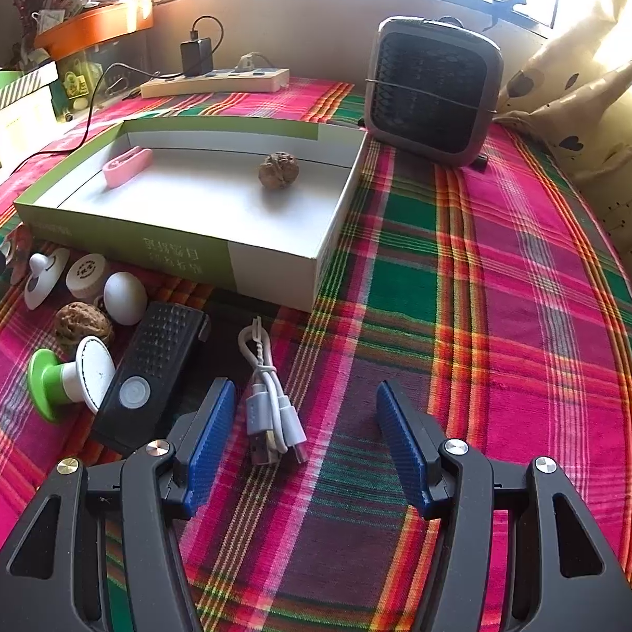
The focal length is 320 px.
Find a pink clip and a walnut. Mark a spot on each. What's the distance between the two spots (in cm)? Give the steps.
Pink clip: at (127, 165), depth ≈ 21.7 cm
Walnut: at (280, 170), depth ≈ 19.4 cm
Gap in the image plane ≈ 13.3 cm
Depth gap = 21.7 − 19.4 = 2.3 cm
Straight-line distance = √(gap in the image plane² + depth gap²) = √(13.3² + 2.3²) = 13.5 cm
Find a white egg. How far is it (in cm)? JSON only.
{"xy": [124, 294], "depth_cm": 12.9}
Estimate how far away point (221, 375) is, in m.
0.131
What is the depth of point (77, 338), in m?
0.112
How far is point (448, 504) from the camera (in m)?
0.061
